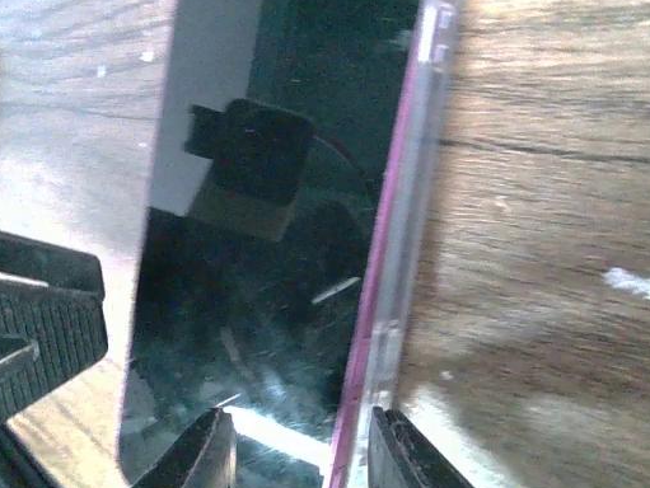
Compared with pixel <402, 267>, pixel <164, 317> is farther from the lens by 1.4 in.
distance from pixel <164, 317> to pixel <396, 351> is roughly 2.8 in
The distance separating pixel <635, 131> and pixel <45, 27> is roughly 9.5 in.
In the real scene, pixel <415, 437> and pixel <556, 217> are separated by 1.8 in, point to point.
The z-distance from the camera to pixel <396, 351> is 4.3 in.
